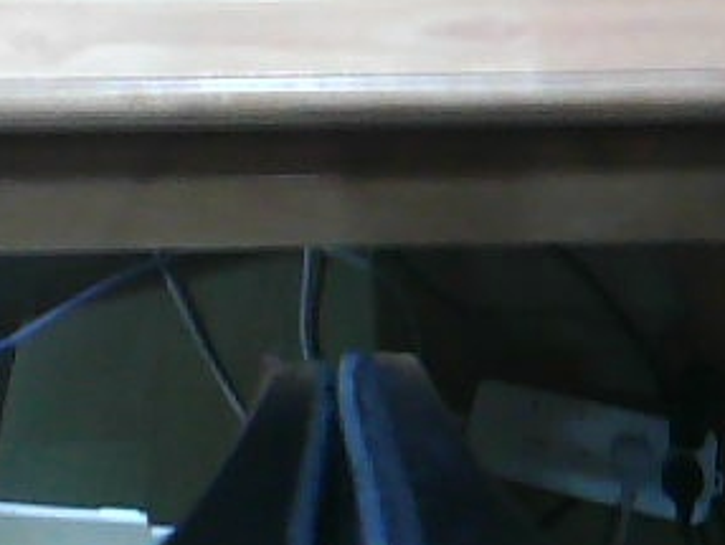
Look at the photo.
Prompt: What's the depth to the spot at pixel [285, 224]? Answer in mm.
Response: approximately 509 mm

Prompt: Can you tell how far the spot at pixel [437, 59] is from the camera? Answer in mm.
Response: approximately 438 mm

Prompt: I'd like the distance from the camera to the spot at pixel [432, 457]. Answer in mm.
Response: approximately 97 mm

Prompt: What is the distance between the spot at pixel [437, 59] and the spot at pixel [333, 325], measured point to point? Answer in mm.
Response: approximately 850 mm

